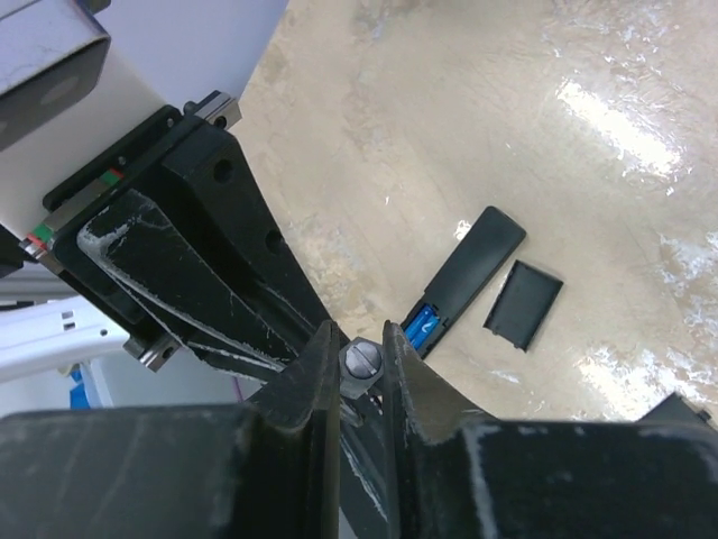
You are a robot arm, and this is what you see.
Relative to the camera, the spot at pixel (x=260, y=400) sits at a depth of 0.081 m.
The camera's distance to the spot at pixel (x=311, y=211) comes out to 0.493 m.
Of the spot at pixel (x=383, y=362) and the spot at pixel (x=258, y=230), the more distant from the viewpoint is the spot at pixel (x=258, y=230).
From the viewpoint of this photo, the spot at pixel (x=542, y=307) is 0.330 m away.
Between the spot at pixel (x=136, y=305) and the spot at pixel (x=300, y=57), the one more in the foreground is the spot at pixel (x=136, y=305).
